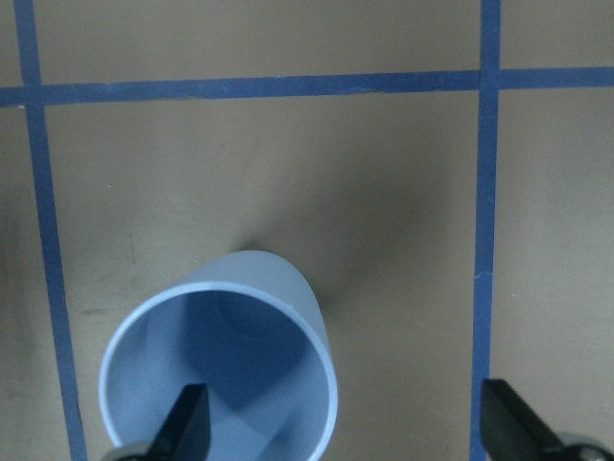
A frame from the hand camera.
If you measured straight from pixel <471, 111> to pixel <220, 14> with a ruler, what would you get, in mm? -> roughly 135 millimetres
Can you estimate how far pixel <9, 213> is from pixel <80, 46>, in mm? -> roughly 97 millimetres
Estimate the distance that separates pixel <1, 160> and pixel <122, 168>. Give it in mm. -> roughly 65 millimetres
depth from camera for pixel <471, 111>
Give it in mm. -> roughly 227 millimetres
Say the depth of pixel <1, 160>. Give it in mm. -> roughly 236 millimetres
How far away from the viewer does pixel <80, 46> sit, in mm? -> roughly 225 millimetres
